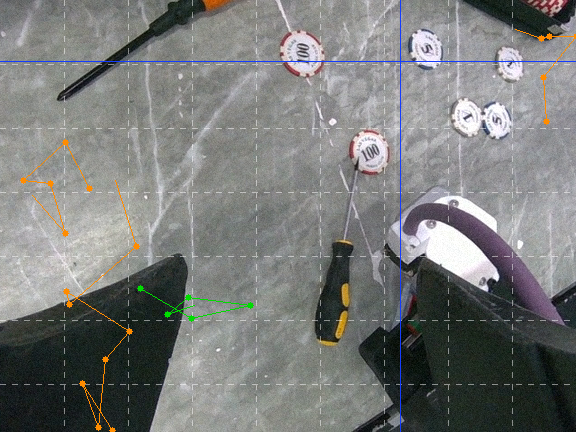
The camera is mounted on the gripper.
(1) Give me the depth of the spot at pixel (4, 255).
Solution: 26 cm.
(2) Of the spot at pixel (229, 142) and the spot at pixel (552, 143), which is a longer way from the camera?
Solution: The spot at pixel (552, 143).
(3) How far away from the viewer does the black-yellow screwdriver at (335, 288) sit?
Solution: 31 cm.
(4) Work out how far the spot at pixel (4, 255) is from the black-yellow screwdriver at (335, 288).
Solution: 23 cm.
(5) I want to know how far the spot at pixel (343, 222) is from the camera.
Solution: 34 cm.
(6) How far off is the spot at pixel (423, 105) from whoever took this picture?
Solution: 37 cm.
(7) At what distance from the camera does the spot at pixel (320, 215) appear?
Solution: 33 cm.
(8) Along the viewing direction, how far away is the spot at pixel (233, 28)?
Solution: 32 cm.
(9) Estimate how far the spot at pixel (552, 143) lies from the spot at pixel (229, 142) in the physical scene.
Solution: 37 cm.
